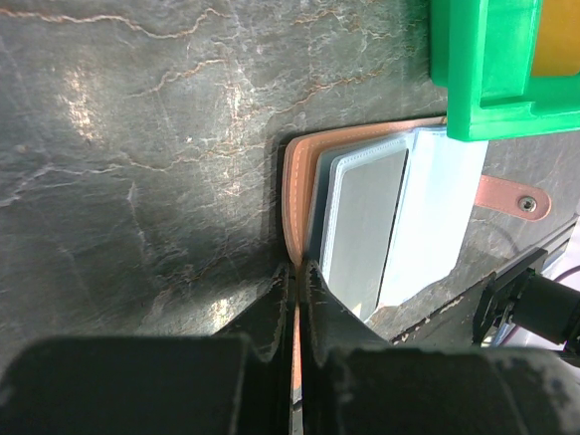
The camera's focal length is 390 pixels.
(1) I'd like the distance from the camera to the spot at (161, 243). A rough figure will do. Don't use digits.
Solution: Eleven centimetres
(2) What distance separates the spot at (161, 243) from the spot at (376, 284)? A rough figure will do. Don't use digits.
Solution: Eleven centimetres
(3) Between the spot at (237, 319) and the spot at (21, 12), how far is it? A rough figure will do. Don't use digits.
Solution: Seven centimetres
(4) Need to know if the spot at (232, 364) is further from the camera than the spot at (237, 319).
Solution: No
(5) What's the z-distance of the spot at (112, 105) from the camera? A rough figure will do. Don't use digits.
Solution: Nine centimetres
